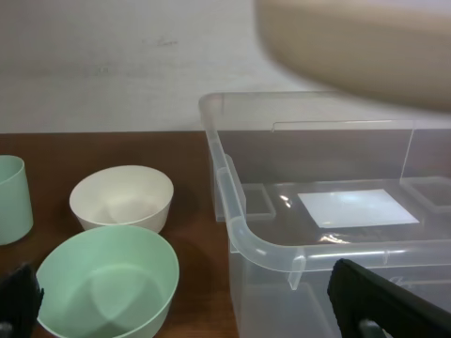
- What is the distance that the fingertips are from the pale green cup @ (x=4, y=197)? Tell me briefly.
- Around 11.5 inches, I'd say.
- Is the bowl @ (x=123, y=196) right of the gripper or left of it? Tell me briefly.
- Left, that's it.
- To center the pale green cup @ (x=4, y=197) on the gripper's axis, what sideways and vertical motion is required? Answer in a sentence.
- It's 7.5 inches left and 3.7 inches down in the gripper's frame.
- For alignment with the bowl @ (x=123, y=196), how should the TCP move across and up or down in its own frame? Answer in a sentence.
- In the gripper frame, pointing the fingers straight at the bowl @ (x=123, y=196) calls for a shift of 3.4 inches left and 5.4 inches down.
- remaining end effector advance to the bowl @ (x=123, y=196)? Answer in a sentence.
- I'd say 10.9 inches.
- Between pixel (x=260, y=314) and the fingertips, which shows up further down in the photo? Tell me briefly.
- In the photo, pixel (x=260, y=314) appears further down.
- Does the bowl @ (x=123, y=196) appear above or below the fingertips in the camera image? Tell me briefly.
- In the camera image, the bowl @ (x=123, y=196) is above the fingertips.
